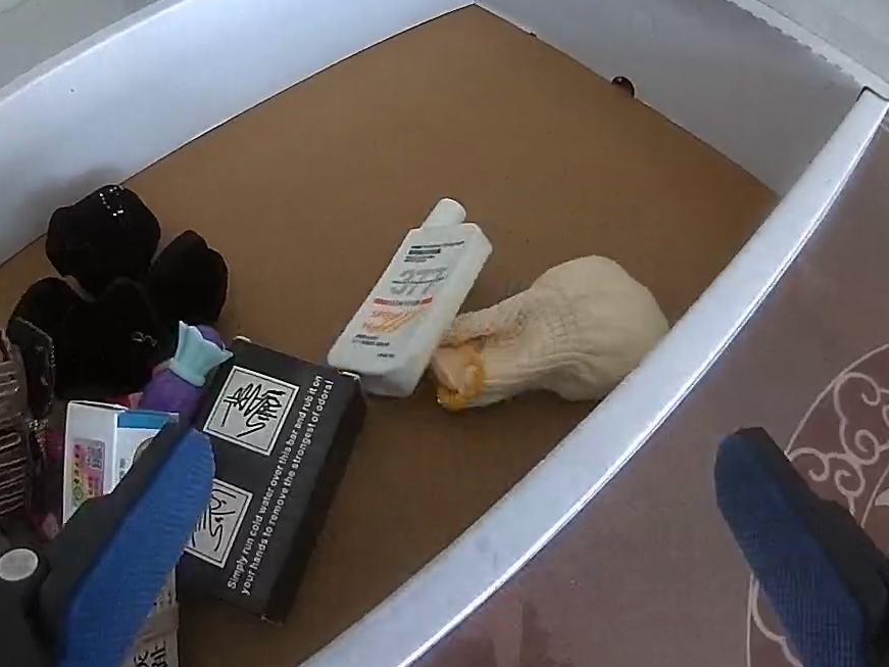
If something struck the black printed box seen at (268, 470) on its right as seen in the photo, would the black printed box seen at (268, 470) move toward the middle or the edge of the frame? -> The edge.
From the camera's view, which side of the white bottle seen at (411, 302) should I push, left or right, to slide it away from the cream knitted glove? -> Right.
